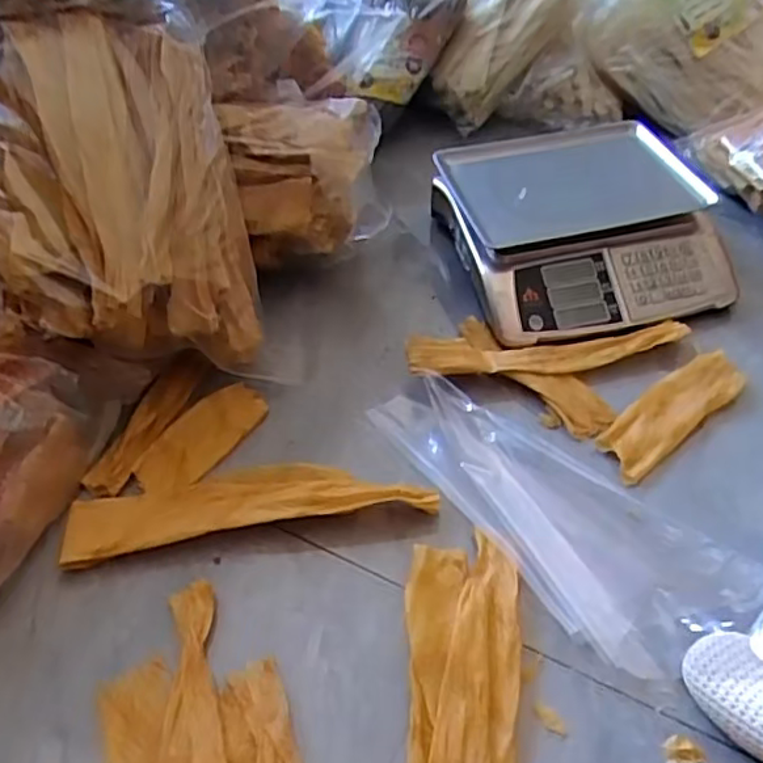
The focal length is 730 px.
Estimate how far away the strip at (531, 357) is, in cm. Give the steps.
Opposite edges: (406, 354), (684, 336)
Real span ≈ 34.3 cm
Span in pixels = sqrt((684 - 406)^2 + (354 - 336)^2) = 279 px
Distance from the camera = focal length * real span / span in pixels = 730 * 34.3 / 279 = 89.7 cm
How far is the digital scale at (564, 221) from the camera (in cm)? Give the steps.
Opposite edges: (451, 240), (718, 197)
Real span ≈ 37.6 cm
Span in pixels = sqrt((718 - 451)^2 + (240 - 197)^2) = 270 px
Distance from the camera = focal length * real span / span in pixels = 730 * 37.6 / 270 = 101.7 cm
